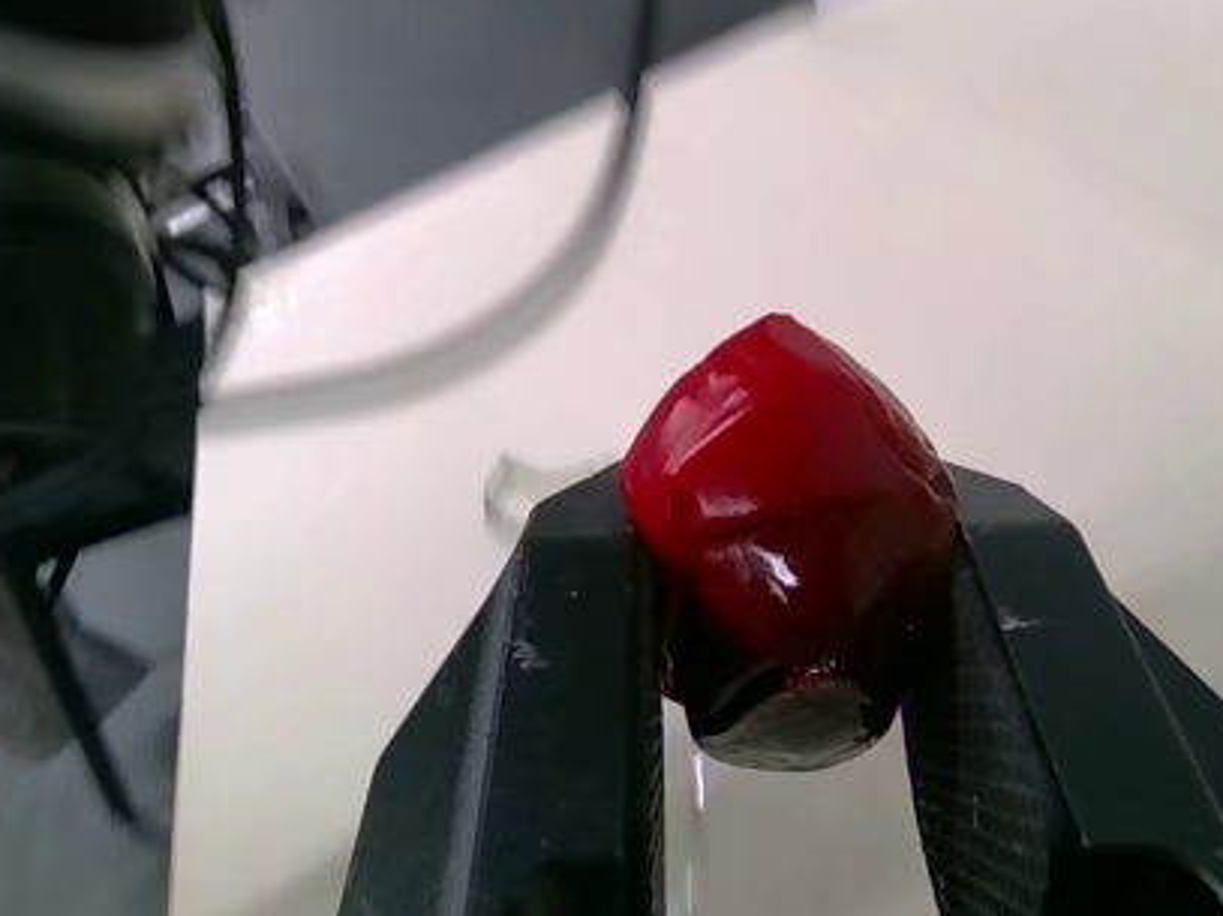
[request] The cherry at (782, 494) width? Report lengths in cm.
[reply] 2.0cm
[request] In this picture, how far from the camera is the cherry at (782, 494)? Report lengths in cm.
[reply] 7.4cm
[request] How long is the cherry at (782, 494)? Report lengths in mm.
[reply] 31mm
